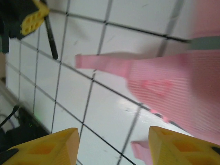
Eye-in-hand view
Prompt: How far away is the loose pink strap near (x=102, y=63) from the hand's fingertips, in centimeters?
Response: 15.3 cm

